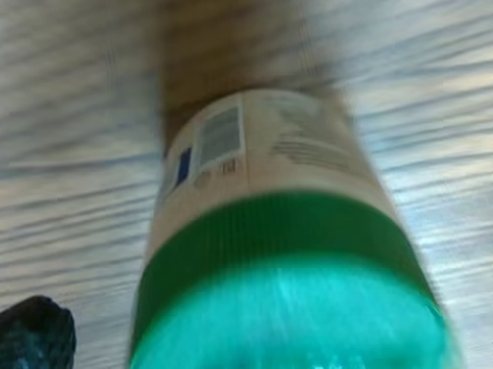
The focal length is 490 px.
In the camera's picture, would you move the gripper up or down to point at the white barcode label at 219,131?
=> up
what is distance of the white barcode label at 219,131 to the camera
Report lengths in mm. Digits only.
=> 134
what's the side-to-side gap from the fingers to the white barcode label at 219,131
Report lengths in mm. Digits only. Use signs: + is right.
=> -21
